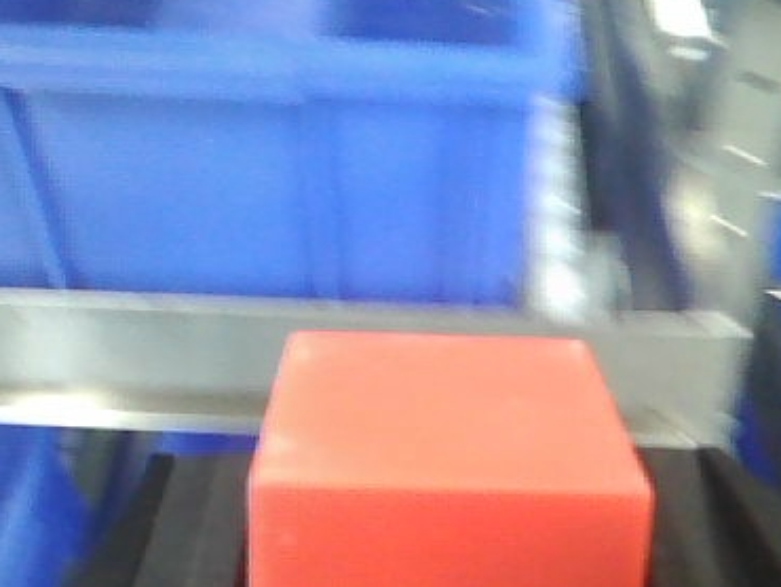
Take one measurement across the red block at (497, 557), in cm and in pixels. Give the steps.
Real span ~ 3.2 cm
Endpoints: (250, 557), (646, 557)
Span in pixels = 646 - 250 = 396 px
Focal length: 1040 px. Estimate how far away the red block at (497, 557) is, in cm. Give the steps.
Depth = focal length * real span / span in pixels = 1040 * 3.2 / 396 = 8.4 cm
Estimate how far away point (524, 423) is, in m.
0.09
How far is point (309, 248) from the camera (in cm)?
53.7
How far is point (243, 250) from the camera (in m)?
0.54
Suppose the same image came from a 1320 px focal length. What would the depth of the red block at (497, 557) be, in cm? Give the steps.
Depth = focal length * real span / span in pixels = 1320 * 3.2 / 396 = 10.7 cm
